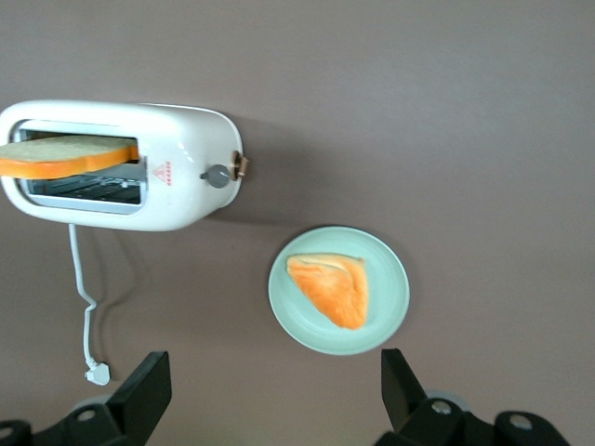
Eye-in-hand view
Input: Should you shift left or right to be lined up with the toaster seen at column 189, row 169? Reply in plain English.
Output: With the gripper as reference, the toaster seen at column 189, row 169 sits to the left.
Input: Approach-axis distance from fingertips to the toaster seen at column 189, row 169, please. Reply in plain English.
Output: The axial distance from the jaws to the toaster seen at column 189, row 169 is 20.6 cm.
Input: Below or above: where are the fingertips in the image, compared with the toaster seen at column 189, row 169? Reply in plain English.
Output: The fingertips appear below the toaster seen at column 189, row 169 in the image.
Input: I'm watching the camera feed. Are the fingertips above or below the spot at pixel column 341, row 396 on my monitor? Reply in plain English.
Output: In the photo, the fingertips are above the spot at pixel column 341, row 396.
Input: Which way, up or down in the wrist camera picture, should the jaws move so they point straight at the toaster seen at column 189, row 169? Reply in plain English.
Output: To aim directly at the toaster seen at column 189, row 169, the end effector must shift, in its own camera frame, up.
